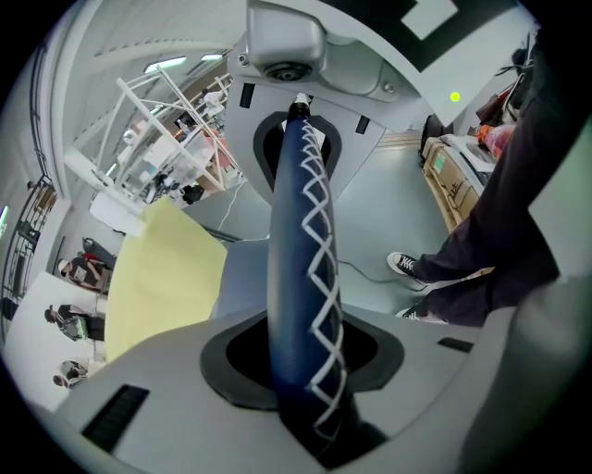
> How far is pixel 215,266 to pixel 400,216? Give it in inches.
~46.2 inches.
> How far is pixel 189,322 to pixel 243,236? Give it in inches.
~32.0 inches.
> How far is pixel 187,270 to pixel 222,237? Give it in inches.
~11.9 inches.
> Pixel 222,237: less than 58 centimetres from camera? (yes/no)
No.
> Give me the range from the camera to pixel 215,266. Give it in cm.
~65.2 centimetres.
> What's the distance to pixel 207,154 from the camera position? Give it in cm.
~147.3 centimetres.
